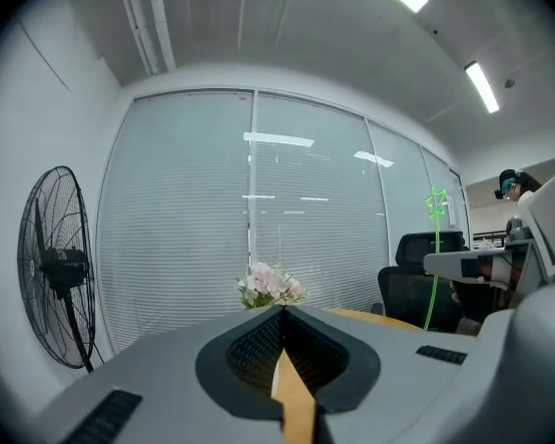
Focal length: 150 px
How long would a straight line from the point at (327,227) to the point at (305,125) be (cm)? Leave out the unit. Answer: 83.9
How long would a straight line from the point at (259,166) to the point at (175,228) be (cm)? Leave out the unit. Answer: 65.2
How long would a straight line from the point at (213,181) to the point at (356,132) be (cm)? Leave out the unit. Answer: 132.8
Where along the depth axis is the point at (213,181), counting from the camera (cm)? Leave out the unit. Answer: 91.3
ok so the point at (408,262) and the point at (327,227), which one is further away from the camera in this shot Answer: point at (327,227)
